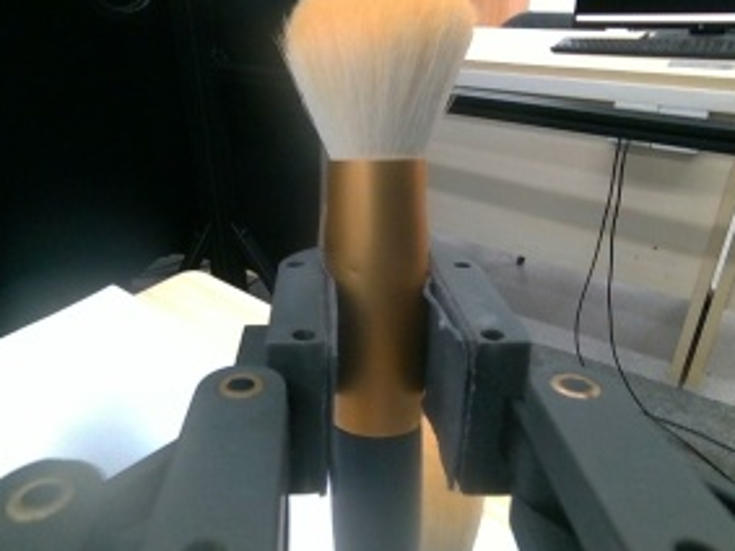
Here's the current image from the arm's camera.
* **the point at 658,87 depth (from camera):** 110 centimeters
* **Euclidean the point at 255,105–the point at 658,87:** 86 centimeters
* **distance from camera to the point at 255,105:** 135 centimeters
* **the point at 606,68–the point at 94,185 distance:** 117 centimeters
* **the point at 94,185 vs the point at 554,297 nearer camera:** the point at 94,185
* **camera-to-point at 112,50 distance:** 125 centimeters
